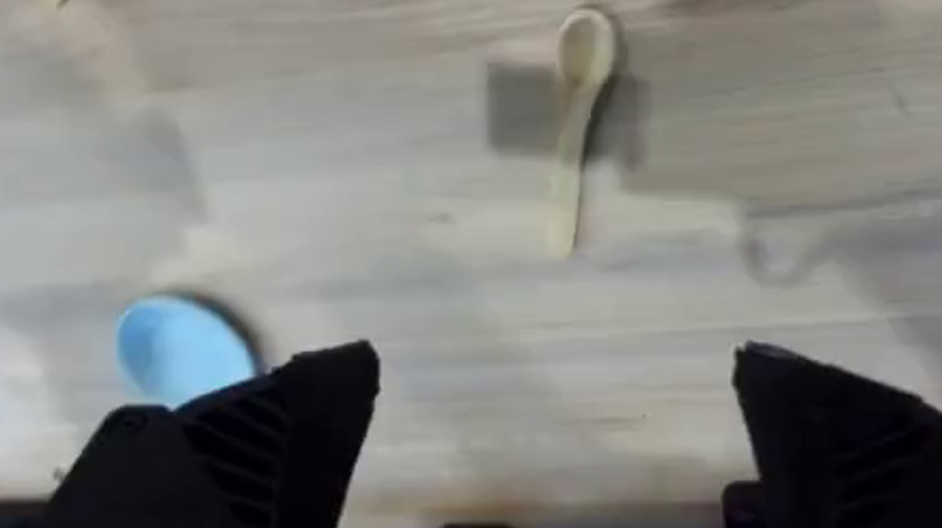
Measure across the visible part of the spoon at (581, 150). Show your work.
True span ≈ 10.0 cm
Endpoints: (576, 237), (590, 9)
Apparent span = √((590 - 576)² + (237 - 9)²) = 228 px
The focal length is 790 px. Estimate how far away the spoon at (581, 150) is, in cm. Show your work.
Depth = focal length × true span / apparent span = 790 × 10.0 / 228 = 34.6 cm
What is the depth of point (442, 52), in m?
0.331
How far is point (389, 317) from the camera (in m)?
0.405
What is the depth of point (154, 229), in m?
0.399
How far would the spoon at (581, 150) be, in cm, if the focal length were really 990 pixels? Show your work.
Depth = focal length × true span / apparent span = 990 × 10.0 / 228 = 43.4 cm
